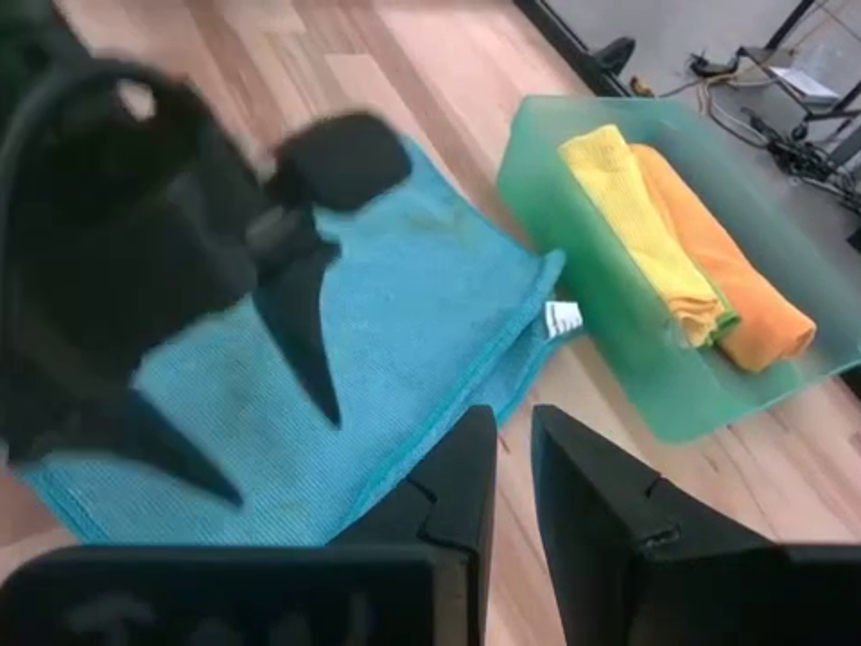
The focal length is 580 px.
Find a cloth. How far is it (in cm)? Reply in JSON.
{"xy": [594, 153], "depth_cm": 37.6}
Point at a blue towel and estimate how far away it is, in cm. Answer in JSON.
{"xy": [436, 293], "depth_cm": 36.2}
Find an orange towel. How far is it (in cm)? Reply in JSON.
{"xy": [770, 338], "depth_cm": 39.3}
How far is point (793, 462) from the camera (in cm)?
38.9
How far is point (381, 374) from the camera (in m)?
0.315
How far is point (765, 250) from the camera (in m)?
0.452
